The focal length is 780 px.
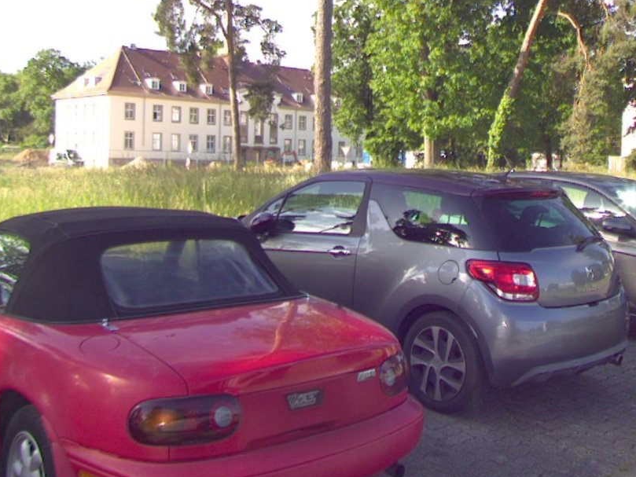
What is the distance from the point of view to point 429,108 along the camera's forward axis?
43.9 m

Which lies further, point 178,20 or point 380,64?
point 178,20

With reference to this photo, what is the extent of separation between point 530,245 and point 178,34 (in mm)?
52450

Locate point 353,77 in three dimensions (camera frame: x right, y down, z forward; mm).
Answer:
(3309, -14323, 71102)

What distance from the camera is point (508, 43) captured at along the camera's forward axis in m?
42.6

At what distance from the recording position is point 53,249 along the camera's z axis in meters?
3.43

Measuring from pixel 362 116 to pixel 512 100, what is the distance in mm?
30929

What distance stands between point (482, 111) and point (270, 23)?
698 inches

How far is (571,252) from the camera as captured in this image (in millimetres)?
4866

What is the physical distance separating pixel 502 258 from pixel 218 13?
5117cm

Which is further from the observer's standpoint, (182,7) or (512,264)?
(182,7)

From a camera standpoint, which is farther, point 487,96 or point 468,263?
point 487,96

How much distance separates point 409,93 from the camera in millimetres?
46161

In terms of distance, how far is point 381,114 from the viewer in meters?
71.0

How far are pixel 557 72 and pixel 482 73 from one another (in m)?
4.98

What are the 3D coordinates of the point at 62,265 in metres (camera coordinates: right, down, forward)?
(-1.09, 0.11, 3.39)

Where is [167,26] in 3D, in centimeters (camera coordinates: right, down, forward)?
(-1016, -1387, 5225)

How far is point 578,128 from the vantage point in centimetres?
4088

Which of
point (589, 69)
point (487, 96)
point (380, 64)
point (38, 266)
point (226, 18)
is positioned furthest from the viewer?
point (226, 18)

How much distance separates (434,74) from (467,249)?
41.4m

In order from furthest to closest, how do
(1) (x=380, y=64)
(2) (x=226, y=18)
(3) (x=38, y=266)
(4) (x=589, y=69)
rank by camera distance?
(2) (x=226, y=18), (1) (x=380, y=64), (4) (x=589, y=69), (3) (x=38, y=266)

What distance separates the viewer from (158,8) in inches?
2029

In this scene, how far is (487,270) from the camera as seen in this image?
4746 mm
